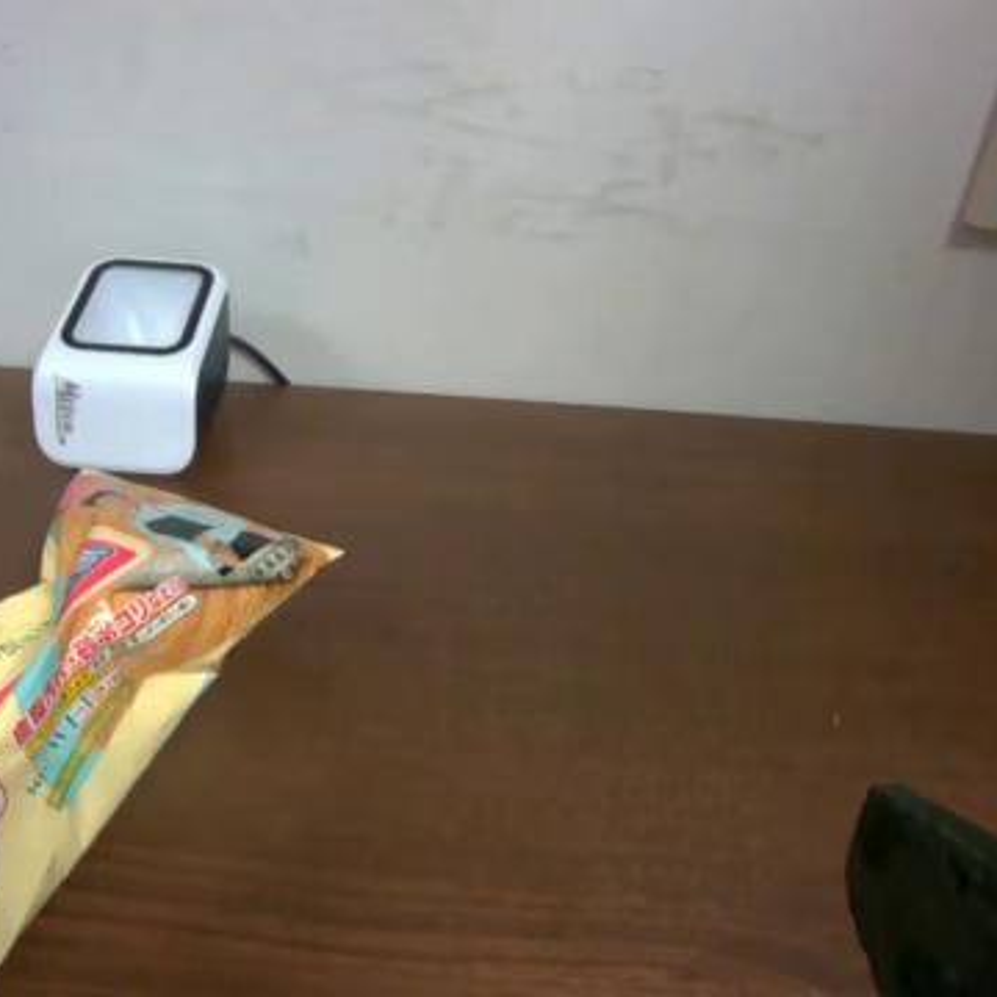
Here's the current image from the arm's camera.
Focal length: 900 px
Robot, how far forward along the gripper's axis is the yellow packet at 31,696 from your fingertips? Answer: 159 mm.
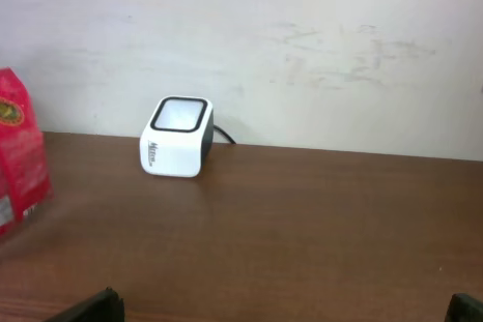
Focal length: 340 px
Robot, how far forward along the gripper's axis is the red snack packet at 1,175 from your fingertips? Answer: 215 mm.
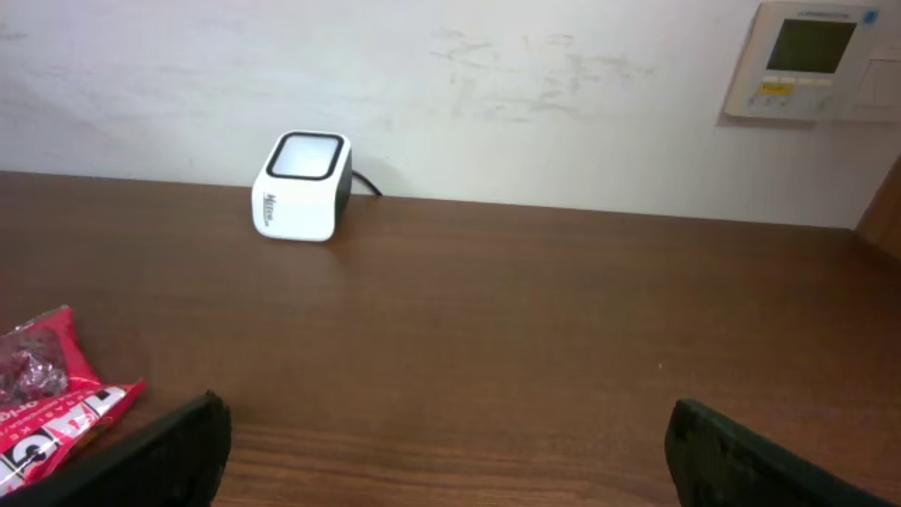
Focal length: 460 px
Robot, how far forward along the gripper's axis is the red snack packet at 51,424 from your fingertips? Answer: 111 mm.
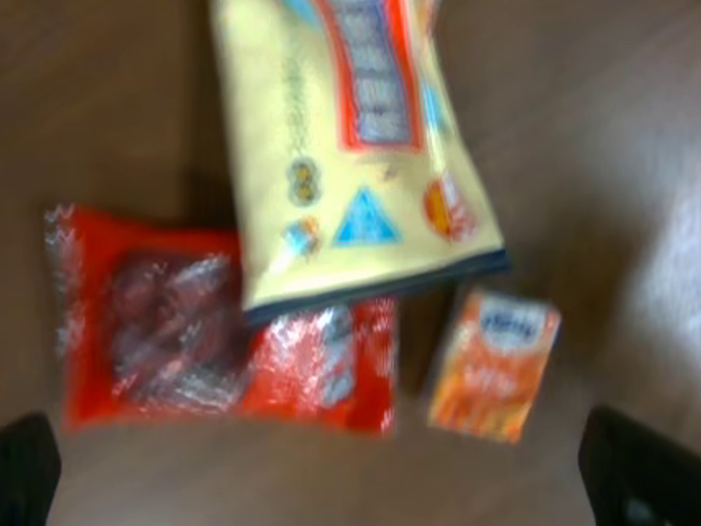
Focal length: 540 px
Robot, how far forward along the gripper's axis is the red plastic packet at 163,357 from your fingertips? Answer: 137 mm.
